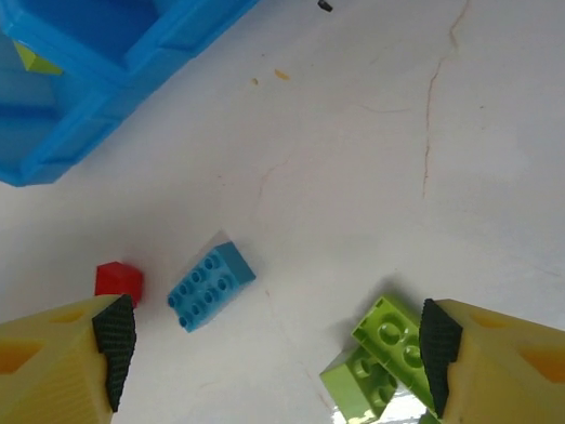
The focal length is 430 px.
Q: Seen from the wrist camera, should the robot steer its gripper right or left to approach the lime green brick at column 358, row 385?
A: right
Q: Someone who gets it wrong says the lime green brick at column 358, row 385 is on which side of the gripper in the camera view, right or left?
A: left
